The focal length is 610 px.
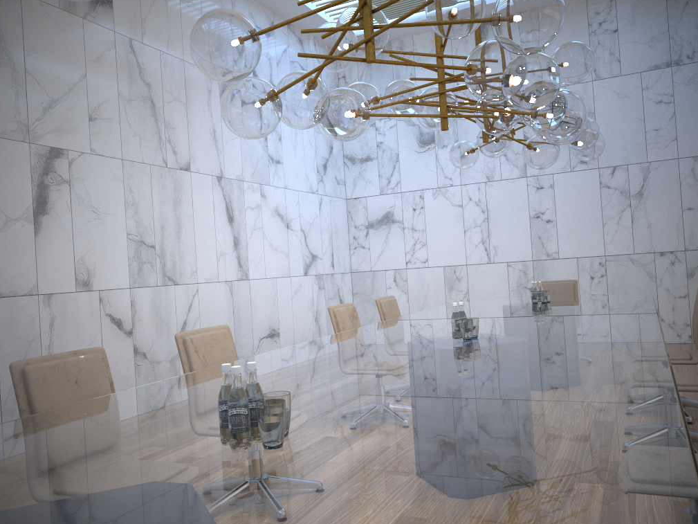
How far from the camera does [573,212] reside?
889cm

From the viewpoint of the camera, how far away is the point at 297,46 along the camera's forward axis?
30.4ft

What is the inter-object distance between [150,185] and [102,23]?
1.57 metres

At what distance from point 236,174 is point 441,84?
455 cm

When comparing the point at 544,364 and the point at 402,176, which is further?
the point at 402,176

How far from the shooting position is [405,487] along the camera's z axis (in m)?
1.23

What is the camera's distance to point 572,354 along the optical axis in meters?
2.75

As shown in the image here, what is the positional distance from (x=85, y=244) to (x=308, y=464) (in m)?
4.69

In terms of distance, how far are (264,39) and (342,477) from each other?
802cm

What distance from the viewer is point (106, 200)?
573 centimetres

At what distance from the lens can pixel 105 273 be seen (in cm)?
567

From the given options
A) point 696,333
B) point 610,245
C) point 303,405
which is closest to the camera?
point 303,405

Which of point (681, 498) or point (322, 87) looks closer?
point (681, 498)

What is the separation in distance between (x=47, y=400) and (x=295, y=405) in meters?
1.20

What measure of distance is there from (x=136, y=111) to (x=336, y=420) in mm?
5205

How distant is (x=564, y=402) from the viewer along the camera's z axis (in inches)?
73.2

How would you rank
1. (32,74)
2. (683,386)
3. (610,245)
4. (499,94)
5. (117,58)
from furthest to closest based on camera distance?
(610,245), (117,58), (32,74), (683,386), (499,94)

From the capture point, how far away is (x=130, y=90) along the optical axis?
6098 mm

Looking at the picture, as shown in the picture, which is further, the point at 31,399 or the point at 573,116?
the point at 573,116

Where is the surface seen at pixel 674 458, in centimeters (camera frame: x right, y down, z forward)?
(69, 41, 130)

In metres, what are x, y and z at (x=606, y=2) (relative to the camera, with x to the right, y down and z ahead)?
(3.63, -3.66, 8.66)

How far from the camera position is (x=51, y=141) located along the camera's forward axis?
5.23 m

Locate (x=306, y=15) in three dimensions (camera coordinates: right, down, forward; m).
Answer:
(-0.17, -1.01, 2.51)
